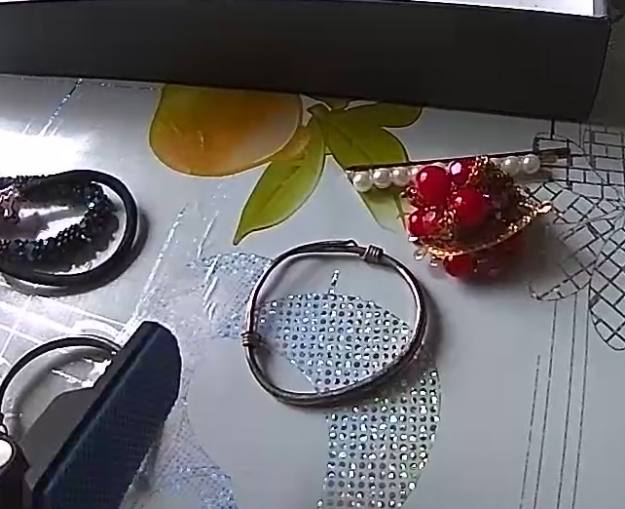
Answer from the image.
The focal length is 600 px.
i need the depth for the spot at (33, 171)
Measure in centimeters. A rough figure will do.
21 centimeters.

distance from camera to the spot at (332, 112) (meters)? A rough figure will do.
0.20 meters.

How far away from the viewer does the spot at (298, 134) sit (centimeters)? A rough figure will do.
19 centimeters.

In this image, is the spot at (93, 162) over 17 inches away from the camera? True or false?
False.

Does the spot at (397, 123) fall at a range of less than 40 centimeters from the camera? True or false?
True.

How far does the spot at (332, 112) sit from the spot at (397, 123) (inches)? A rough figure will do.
1 inch.

